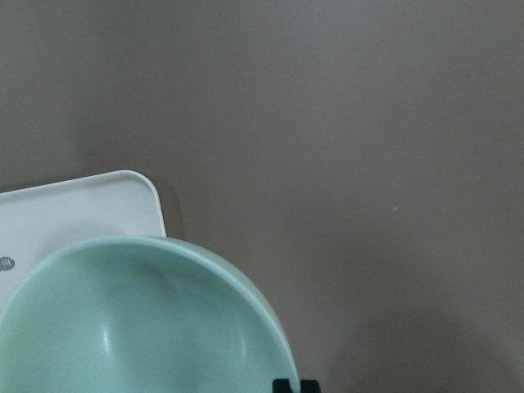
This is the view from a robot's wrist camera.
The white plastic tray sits 42 cm from the camera.
